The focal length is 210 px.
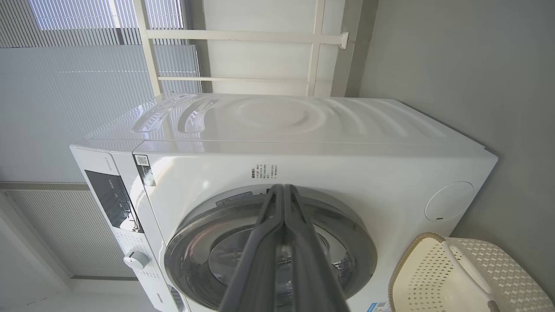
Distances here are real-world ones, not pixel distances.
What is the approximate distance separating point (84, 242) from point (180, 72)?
1795 millimetres

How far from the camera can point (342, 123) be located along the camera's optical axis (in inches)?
18.81

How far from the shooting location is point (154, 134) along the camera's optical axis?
0.408m

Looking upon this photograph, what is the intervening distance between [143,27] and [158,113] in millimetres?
560

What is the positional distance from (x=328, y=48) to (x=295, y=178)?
851 mm

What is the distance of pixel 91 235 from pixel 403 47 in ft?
7.942

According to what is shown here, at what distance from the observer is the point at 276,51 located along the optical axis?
99.5 centimetres

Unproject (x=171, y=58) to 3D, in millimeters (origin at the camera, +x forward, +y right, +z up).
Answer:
(988, -503, 455)

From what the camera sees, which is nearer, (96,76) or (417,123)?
(417,123)

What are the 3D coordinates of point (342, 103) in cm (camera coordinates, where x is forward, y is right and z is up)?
(60.7, 18.8, 14.7)

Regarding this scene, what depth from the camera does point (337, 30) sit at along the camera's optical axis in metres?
1.001

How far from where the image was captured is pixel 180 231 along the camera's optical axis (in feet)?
1.238

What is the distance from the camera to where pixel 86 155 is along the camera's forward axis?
1.174 ft

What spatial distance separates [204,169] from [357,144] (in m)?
0.279

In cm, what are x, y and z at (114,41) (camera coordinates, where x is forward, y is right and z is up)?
(98.2, -78.5, 54.5)

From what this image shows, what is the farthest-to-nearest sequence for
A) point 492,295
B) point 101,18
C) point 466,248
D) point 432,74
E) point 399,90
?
point 101,18, point 399,90, point 432,74, point 466,248, point 492,295

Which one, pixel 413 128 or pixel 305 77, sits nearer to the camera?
pixel 413 128

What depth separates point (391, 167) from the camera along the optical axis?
0.371 meters

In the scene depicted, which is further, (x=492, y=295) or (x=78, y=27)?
(x=78, y=27)

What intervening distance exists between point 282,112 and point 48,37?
1301 mm

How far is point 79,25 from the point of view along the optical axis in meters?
0.941

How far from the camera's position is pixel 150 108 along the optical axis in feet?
1.732

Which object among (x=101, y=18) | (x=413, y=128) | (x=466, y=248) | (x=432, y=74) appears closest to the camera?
(x=466, y=248)
